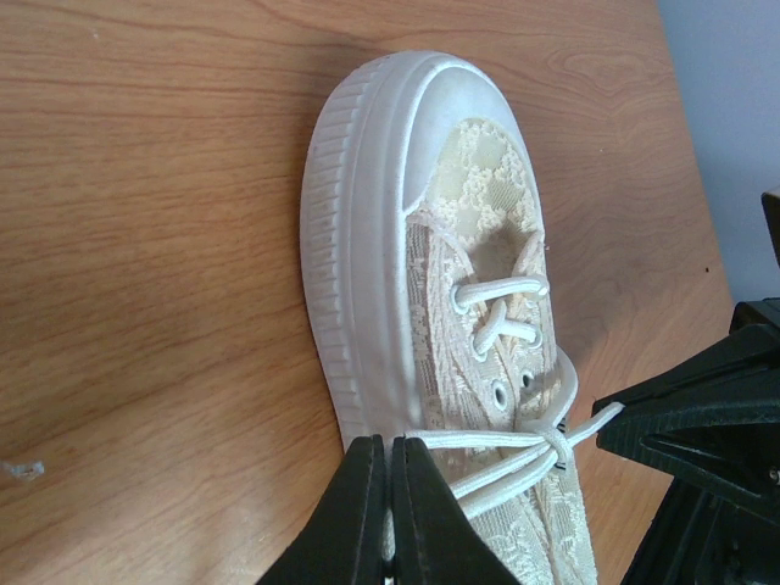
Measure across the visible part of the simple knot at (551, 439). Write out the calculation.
Physical span ≈ 1.7 cm
Opposite edges: (529, 420), (572, 457)
Span in the image = √((572 − 529)² + (457 − 420)²) = 57 px
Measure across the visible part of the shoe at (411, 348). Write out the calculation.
Physical span ≈ 8.4 cm
Opposite edges: (327, 379), (548, 298)
Span in the image = √((548 − 327)² + (379 − 298)²) = 235 px
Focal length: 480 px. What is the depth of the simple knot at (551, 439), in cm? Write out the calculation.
Distance from the camera = focal length × physical span ÷ span in the image = 480 × 1.7 ÷ 57 = 14.3 cm
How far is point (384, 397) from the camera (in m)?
0.14
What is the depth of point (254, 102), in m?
0.16
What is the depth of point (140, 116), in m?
0.14
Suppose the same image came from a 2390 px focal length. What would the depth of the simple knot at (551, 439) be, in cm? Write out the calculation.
Distance from the camera = focal length × physical span ÷ span in the image = 2390 × 1.7 ÷ 57 = 71.3 cm
